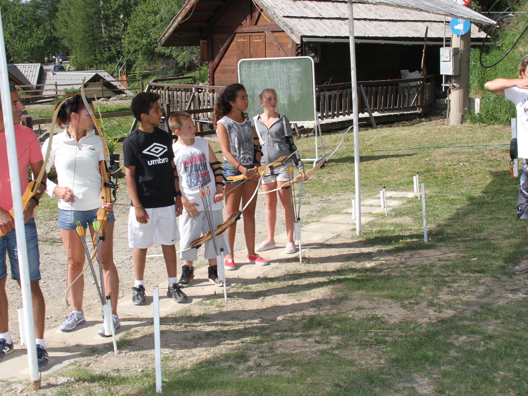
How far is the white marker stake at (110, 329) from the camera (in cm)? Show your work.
Opposite edges: (107, 298), (115, 354)
Actual size ≈ 37.1 cm
Apparent size = √((115 - 107)² + (354 - 298)²) = 57 px
Focal length ≈ 590 px
Depth = focal length × actual size / apparent size = 590 × 37.1 / 57 = 384.0 cm
